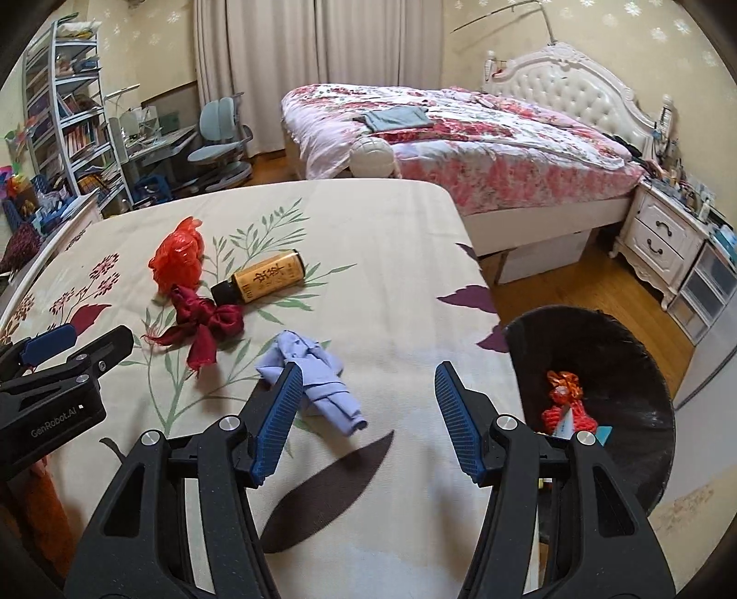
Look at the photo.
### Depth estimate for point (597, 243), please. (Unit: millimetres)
~1379 mm

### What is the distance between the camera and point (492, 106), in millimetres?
~1415 mm

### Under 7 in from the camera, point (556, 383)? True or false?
false

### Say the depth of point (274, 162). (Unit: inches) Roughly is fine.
~94 in

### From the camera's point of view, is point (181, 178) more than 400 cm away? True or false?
false

